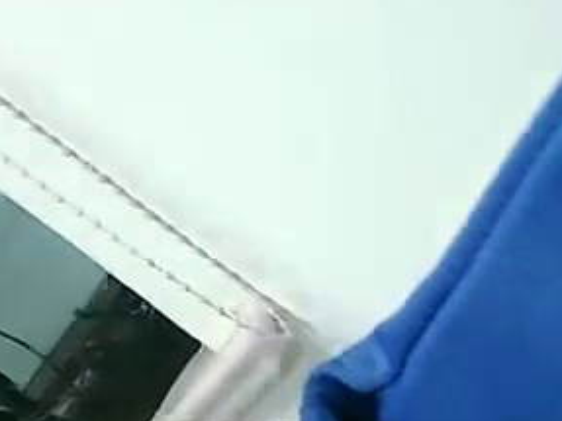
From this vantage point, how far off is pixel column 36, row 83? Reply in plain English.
That's 51.7cm.
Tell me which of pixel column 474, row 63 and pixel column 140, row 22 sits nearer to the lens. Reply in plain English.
Pixel column 474, row 63 sits closer.
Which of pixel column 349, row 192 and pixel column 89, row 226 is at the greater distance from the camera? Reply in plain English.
Pixel column 89, row 226, it's more distant.
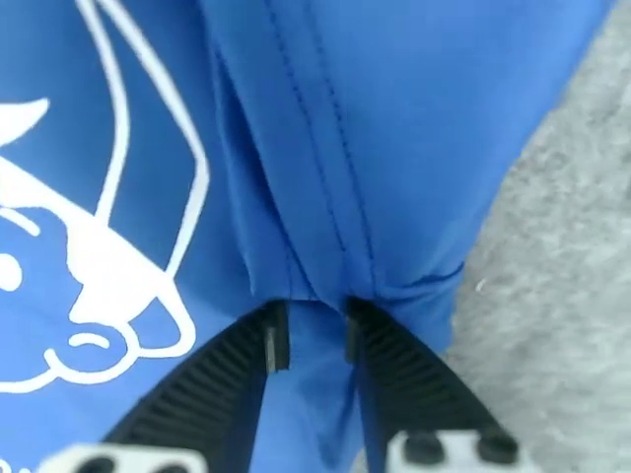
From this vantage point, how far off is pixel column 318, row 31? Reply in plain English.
That's 9.6cm.
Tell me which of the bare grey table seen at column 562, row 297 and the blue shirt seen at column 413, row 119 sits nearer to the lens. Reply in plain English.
The blue shirt sits closer.
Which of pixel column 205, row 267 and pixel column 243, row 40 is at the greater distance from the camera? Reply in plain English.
Pixel column 205, row 267, it's more distant.
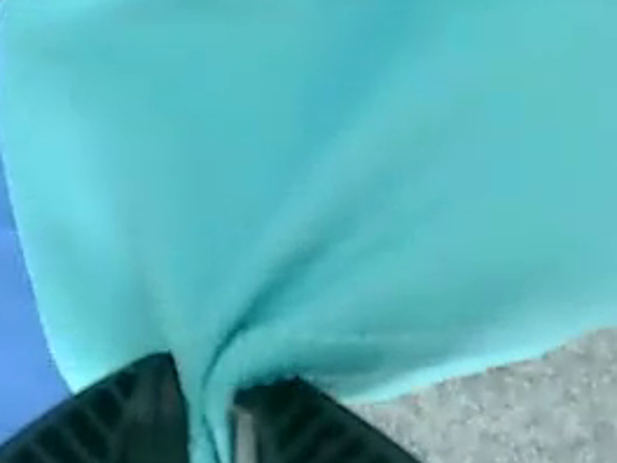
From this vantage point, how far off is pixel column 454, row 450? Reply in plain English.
That's 23.0cm.
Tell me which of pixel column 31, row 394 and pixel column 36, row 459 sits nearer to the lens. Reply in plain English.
Pixel column 36, row 459 sits closer.
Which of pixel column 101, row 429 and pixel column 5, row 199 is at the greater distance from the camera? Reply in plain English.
Pixel column 5, row 199, it's more distant.
